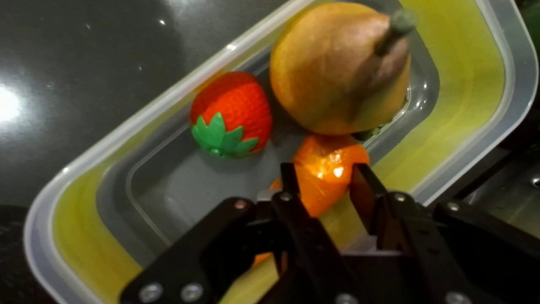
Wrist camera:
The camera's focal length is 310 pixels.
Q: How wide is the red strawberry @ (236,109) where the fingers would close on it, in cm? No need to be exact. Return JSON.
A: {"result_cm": 4}
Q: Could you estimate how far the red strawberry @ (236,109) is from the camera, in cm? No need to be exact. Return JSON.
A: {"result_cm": 15}
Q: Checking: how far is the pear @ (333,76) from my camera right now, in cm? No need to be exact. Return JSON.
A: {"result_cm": 13}
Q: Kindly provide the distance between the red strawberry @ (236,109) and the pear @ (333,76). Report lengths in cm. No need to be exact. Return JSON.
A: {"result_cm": 5}
